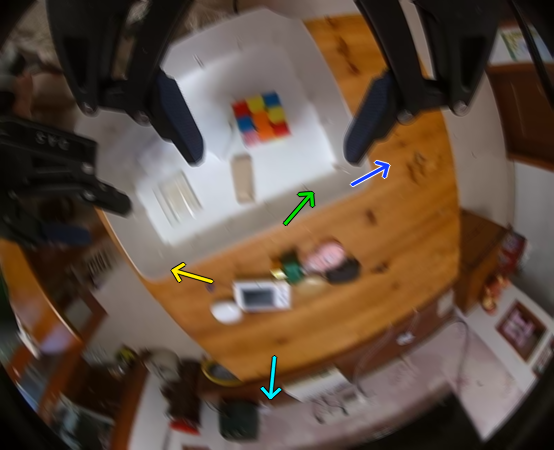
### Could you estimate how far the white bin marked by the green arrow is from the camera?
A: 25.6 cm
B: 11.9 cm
A

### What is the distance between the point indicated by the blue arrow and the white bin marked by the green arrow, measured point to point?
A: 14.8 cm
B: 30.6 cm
A

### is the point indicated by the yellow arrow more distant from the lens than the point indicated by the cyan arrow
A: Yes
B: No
B

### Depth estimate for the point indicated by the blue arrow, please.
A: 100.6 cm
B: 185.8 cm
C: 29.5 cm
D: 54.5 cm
C

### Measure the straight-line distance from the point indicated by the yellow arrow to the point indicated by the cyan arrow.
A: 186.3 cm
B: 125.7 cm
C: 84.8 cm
B

